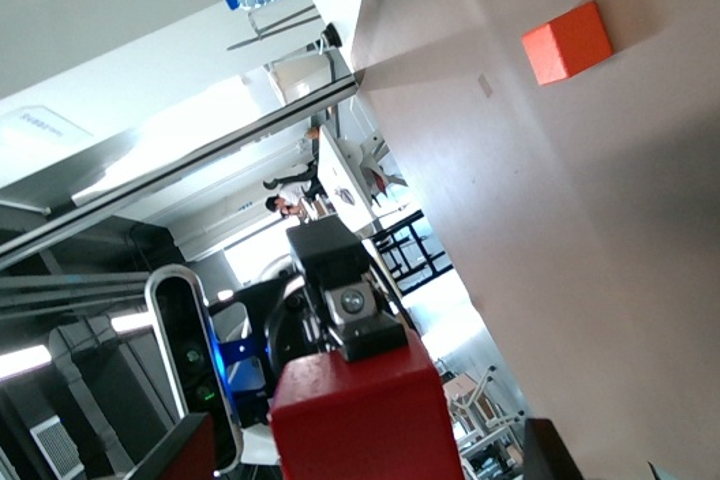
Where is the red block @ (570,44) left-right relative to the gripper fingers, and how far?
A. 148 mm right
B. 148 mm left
A
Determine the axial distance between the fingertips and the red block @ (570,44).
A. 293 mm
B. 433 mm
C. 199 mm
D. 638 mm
A
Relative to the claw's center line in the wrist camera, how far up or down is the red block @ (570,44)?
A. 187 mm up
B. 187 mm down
A
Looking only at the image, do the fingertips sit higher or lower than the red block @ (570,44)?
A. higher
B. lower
B
